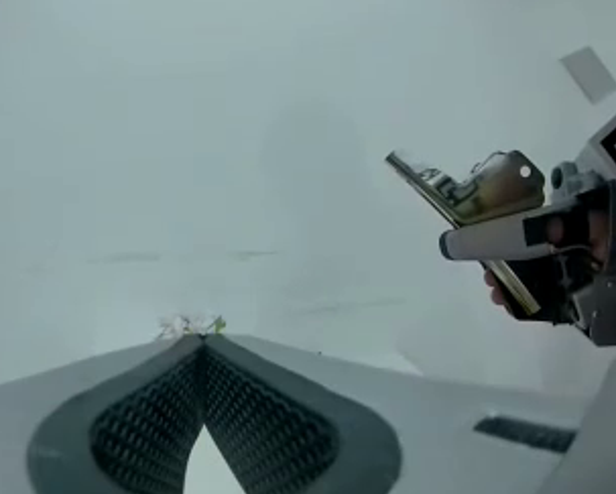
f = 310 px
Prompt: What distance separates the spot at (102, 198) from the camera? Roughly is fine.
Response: 65 centimetres

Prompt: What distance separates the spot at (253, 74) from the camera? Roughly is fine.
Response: 72 centimetres

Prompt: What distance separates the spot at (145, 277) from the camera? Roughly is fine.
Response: 70 centimetres

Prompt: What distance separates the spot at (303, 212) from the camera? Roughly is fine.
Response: 79 centimetres

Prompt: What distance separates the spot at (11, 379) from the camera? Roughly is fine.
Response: 62 centimetres

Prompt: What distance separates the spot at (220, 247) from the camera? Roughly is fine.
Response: 74 centimetres

